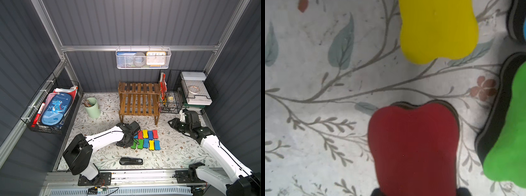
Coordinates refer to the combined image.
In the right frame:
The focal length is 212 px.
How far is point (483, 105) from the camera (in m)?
0.132
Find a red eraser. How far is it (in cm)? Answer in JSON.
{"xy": [414, 152], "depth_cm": 7.7}
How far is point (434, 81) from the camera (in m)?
0.129
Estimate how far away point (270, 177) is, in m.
0.157
